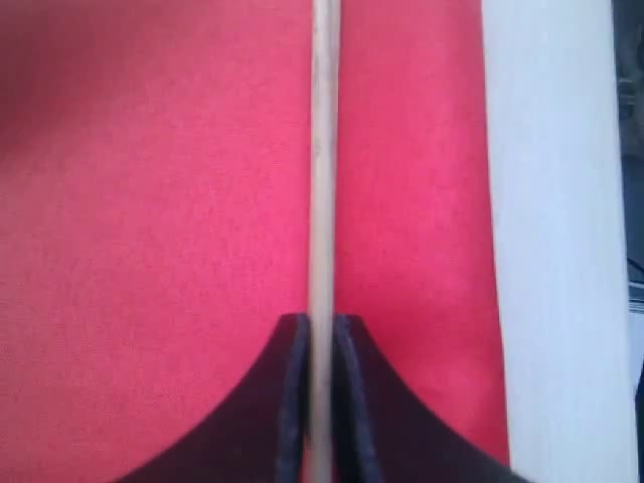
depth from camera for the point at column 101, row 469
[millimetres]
123 mm.

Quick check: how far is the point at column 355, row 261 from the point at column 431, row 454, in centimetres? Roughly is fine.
8 cm.

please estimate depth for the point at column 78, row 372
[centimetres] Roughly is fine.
13 cm.

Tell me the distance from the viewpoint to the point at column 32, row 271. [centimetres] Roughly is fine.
13 cm.

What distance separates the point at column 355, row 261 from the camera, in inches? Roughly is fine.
5 in.

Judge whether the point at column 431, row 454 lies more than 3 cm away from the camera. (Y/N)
Y.

